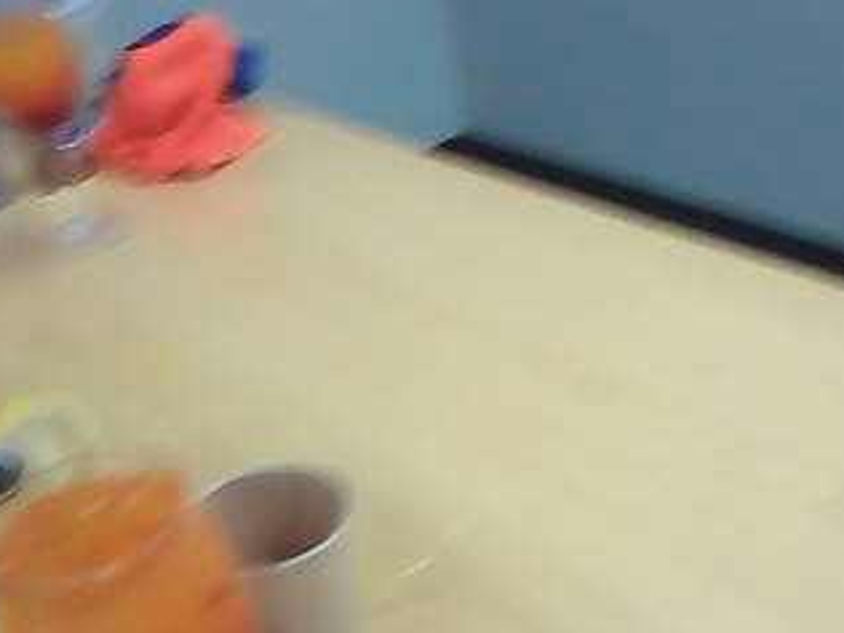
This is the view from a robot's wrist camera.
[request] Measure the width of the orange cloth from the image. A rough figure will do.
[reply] 146 mm.
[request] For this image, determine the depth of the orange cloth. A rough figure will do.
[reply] 1117 mm.
